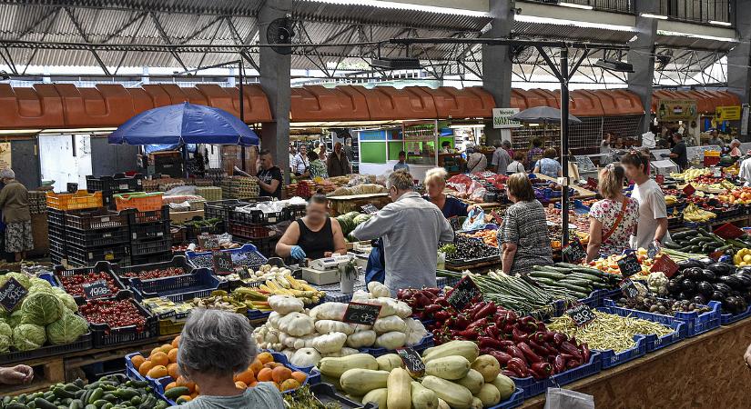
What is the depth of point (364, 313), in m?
3.975
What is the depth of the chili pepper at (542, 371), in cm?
385.5
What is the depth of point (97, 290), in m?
5.539
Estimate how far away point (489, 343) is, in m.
4.062
